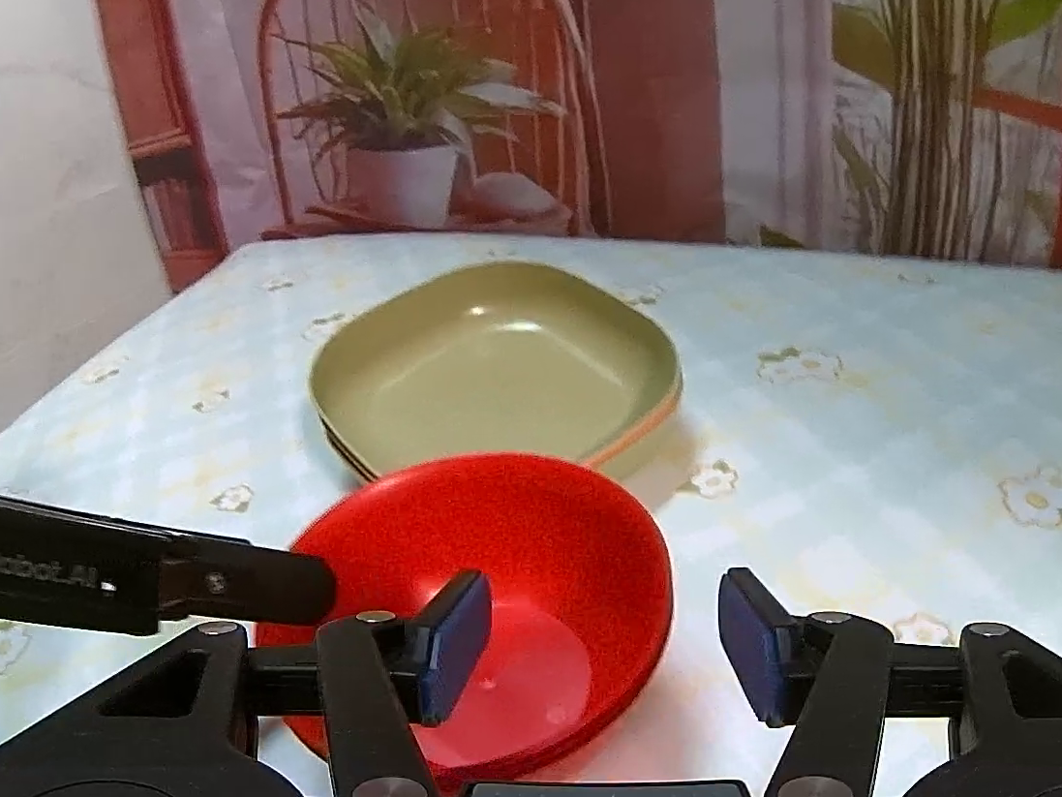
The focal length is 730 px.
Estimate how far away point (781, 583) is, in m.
0.25
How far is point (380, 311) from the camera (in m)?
0.34
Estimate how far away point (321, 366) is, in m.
0.31
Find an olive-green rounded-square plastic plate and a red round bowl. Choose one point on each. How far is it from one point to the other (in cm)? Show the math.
Olive-green rounded-square plastic plate: pixel (505, 354), depth ≈ 35.6 cm
Red round bowl: pixel (570, 551), depth ≈ 20.7 cm
Difference in the image plane ≈ 7.9 cm
Depth difference = 35.6 - 20.7 = 14.9 cm
Total distance = √(difference in the image plane² + depth difference²) = √(7.9² + 14.9²) = 16.9 cm
